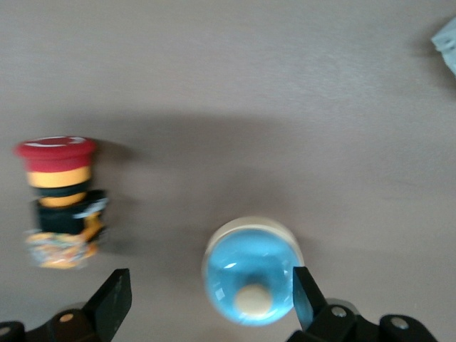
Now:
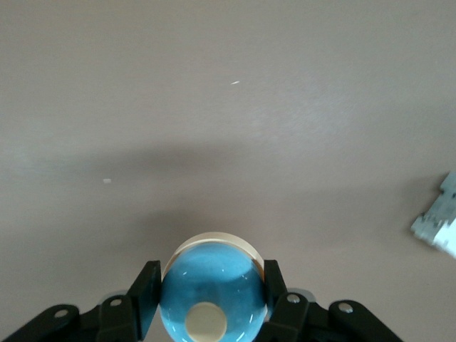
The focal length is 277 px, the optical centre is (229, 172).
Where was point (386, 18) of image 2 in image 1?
out of view
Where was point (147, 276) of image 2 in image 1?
on the gripper
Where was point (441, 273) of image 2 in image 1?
out of view
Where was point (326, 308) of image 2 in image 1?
on the gripper
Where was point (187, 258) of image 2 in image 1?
moved
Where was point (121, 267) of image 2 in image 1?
out of view
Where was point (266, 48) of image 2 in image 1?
out of view
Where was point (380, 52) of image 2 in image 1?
out of view
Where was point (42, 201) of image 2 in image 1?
out of view
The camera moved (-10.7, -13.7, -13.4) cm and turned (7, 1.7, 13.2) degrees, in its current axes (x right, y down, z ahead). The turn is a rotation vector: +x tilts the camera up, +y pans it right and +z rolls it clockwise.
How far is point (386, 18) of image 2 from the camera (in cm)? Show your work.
In image 1: out of view, so can't triangulate
Estimated depth ≈ 27.1 cm
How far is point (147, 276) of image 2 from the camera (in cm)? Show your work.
In image 1: it moves with the camera, so can't triangulate
Estimated depth ≈ 13.6 cm
